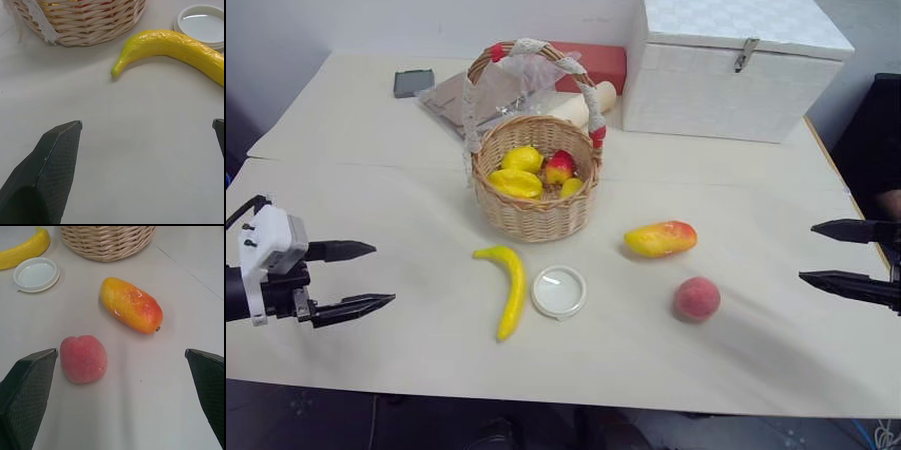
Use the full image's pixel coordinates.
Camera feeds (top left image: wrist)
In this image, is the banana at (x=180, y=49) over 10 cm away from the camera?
yes
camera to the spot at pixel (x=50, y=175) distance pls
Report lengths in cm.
6.4 cm
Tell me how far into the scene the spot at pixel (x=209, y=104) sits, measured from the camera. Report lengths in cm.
21.4 cm
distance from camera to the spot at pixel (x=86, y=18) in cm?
22.4 cm
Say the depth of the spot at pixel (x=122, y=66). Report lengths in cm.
23.7 cm
